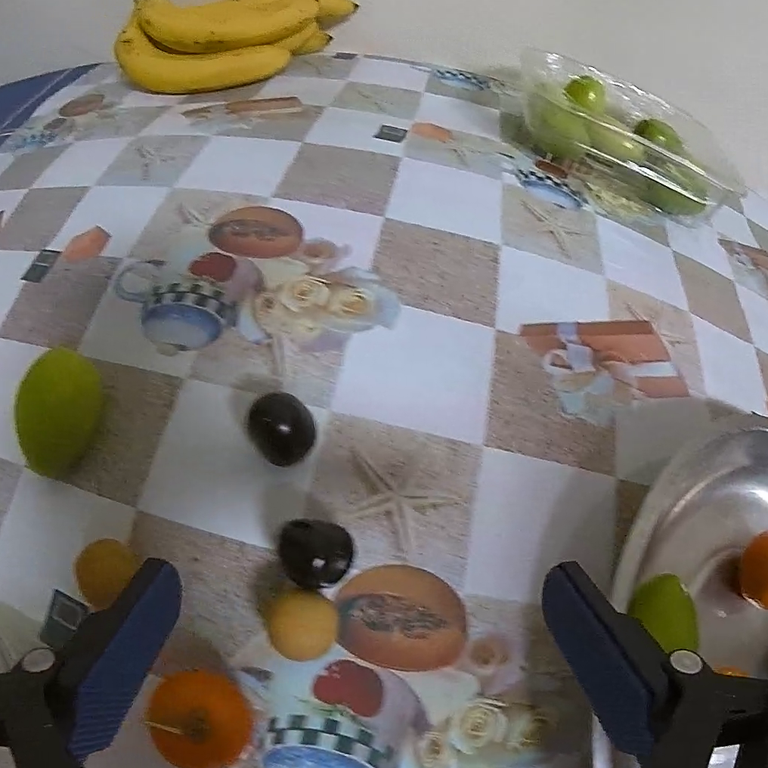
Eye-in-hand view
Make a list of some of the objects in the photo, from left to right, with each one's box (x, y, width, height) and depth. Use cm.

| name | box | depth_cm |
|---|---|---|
| green fruit | [14, 348, 90, 129] | 15.7 |
| small yellow-brown fruit | [74, 538, 67, 72] | 14.5 |
| small yellow-brown fruit | [266, 589, 73, 72] | 14.3 |
| clear plastic container | [522, 48, 223, 175] | 24.4 |
| green fruit | [528, 96, 61, 64] | 25.7 |
| green fruit | [564, 76, 42, 36] | 27.8 |
| green fruit | [587, 116, 59, 47] | 24.1 |
| green fruit | [627, 574, 72, 80] | 14.0 |
| green fruit | [634, 119, 50, 35] | 27.8 |
| green fruit | [645, 166, 63, 50] | 24.6 |

